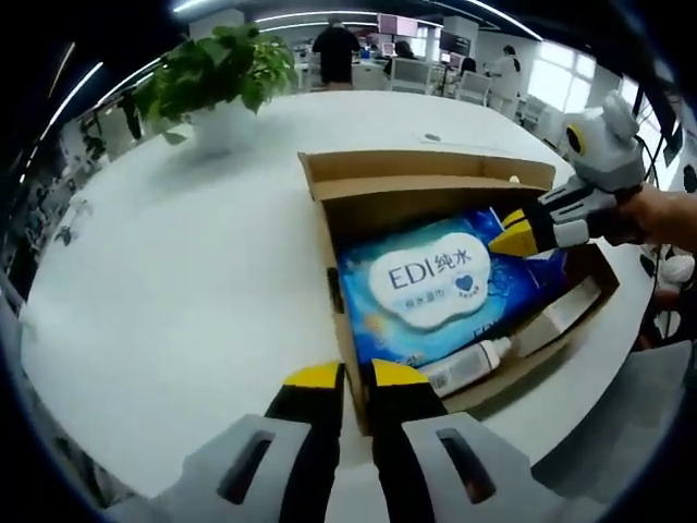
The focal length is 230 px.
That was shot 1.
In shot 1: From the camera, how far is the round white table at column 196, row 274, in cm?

22.5 cm

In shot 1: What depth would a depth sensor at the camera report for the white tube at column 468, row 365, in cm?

14.7 cm

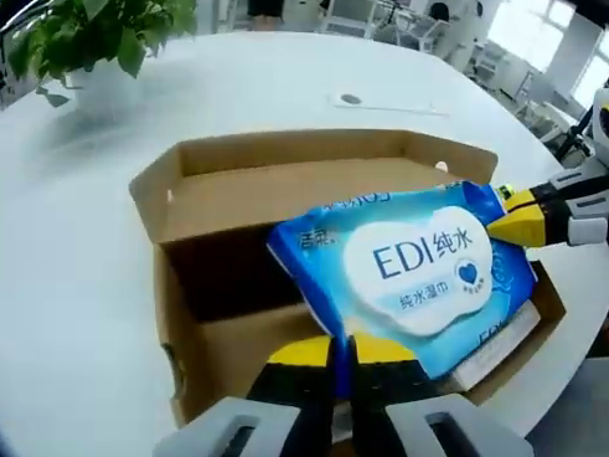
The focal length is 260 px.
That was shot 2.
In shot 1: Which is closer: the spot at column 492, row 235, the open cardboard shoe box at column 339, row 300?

the open cardboard shoe box at column 339, row 300

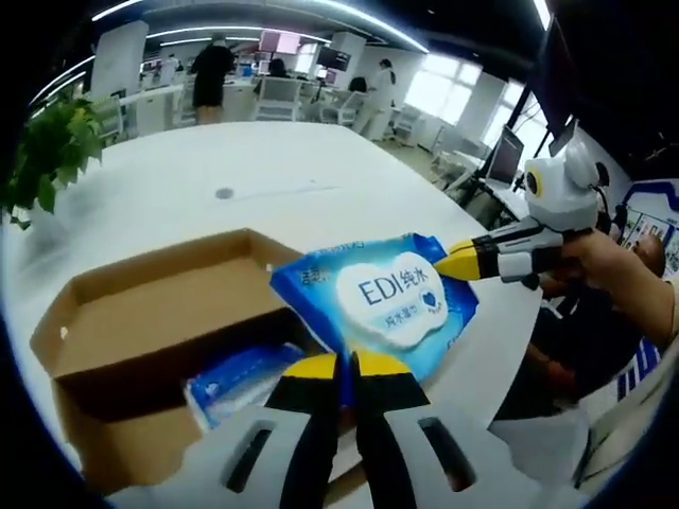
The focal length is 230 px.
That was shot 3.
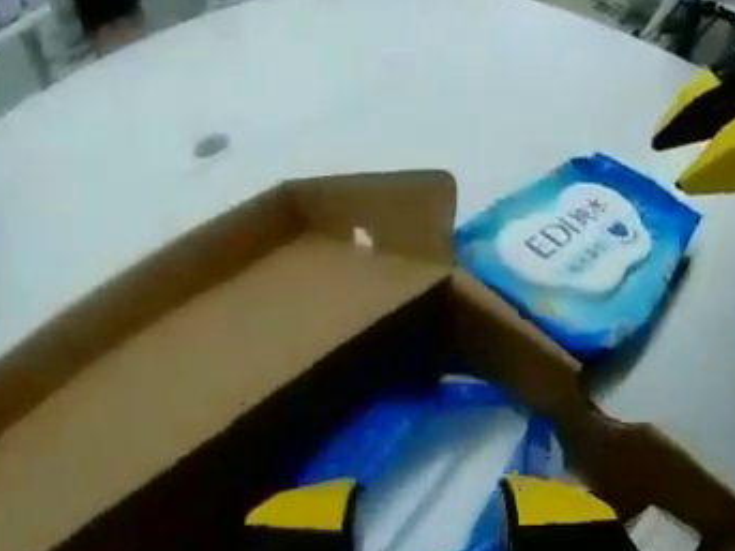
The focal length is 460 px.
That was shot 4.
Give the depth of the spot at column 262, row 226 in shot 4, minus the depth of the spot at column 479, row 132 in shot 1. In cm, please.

-27.3 cm

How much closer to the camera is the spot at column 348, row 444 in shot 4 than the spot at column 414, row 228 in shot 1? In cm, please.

4.3 cm

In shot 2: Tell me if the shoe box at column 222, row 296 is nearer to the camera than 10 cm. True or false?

false

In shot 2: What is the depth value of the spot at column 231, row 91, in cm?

43.6 cm

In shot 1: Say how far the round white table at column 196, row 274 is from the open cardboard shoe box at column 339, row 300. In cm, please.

20.1 cm

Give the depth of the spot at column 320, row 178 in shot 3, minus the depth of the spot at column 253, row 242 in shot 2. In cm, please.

37.2 cm

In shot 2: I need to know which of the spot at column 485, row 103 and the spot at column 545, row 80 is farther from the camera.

the spot at column 545, row 80

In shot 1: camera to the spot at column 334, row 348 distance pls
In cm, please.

18.6 cm

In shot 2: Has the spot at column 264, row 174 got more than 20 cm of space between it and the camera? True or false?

true

